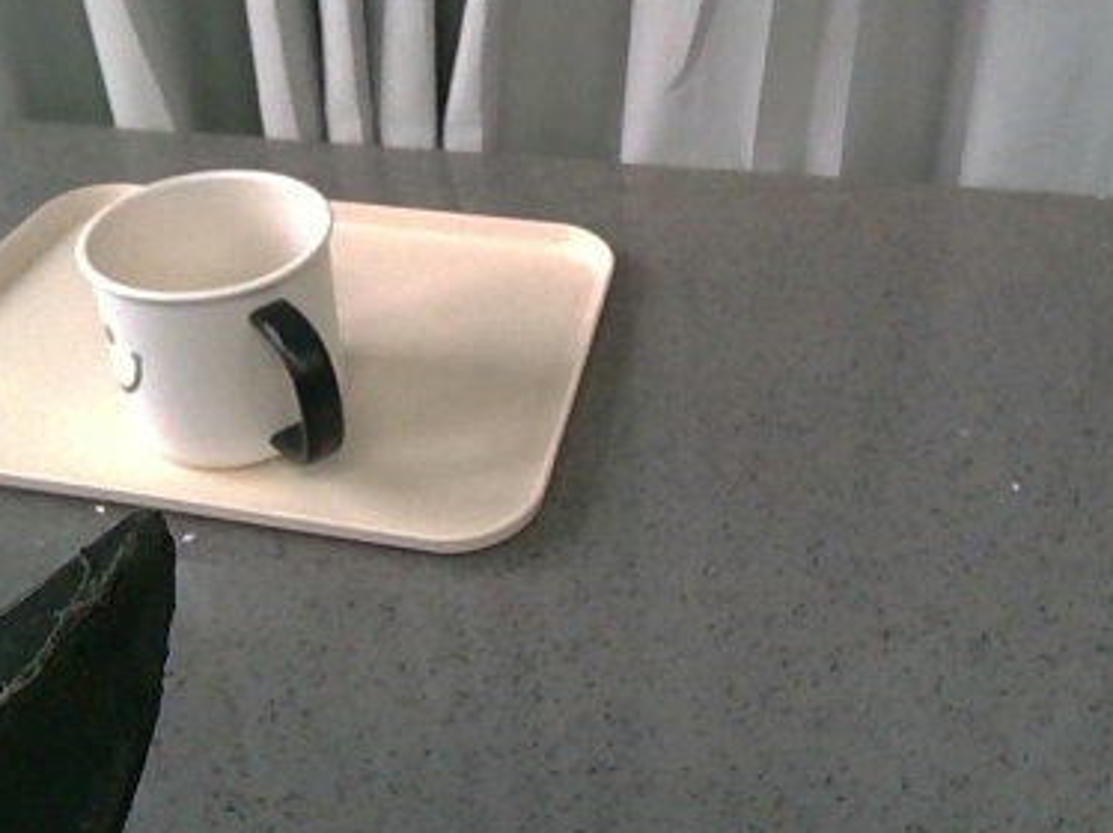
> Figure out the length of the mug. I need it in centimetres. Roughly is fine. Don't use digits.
Twelve centimetres.
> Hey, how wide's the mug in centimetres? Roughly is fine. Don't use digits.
Eight centimetres.
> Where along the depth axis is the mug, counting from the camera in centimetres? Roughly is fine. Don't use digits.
Forty-two centimetres.
